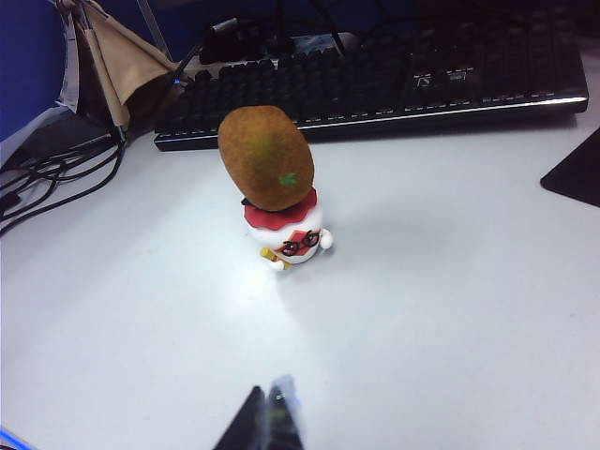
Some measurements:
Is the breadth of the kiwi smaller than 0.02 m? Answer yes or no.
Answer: No.
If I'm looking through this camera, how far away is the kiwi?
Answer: 0.236 m.
